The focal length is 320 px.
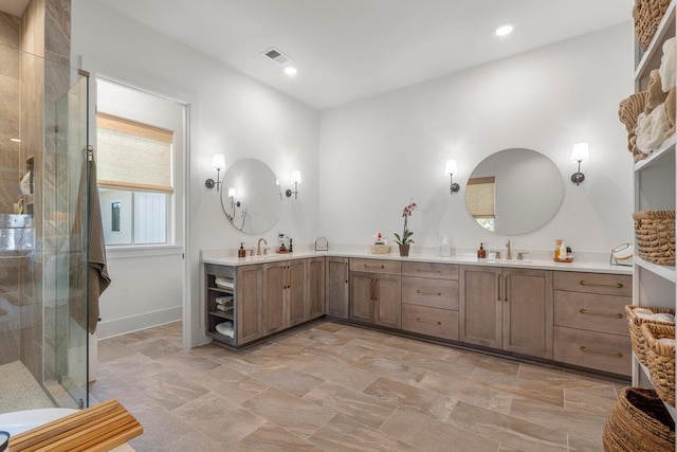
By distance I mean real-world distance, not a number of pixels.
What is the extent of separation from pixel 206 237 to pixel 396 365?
2.30 meters

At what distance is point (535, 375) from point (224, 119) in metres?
3.93

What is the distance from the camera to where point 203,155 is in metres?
3.42

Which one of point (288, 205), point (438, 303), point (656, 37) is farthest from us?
point (288, 205)

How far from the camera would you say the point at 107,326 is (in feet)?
11.8

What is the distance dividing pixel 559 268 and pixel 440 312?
1.16 m

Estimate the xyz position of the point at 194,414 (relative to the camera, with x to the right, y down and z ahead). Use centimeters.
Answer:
(-95, 124, 212)

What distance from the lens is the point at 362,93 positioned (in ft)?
14.4

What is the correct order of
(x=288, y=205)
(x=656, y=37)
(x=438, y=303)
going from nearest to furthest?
(x=656, y=37) < (x=438, y=303) < (x=288, y=205)

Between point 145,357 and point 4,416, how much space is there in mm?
1918

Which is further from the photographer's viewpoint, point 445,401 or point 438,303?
point 438,303

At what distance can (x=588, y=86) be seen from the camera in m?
3.05

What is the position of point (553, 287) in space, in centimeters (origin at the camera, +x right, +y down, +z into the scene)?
(186, 53, 278)

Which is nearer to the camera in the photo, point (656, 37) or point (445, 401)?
point (656, 37)

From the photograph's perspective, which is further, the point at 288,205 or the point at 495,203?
the point at 288,205

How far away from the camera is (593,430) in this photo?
1.95 m

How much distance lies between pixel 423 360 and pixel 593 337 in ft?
4.54

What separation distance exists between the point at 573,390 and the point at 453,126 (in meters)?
2.81

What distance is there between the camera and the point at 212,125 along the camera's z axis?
3.50m

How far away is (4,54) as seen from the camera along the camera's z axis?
2.57 meters

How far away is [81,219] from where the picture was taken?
229 cm

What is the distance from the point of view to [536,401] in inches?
89.2

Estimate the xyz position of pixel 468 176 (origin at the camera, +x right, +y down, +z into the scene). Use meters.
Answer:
(1.49, -0.57, 3.70)
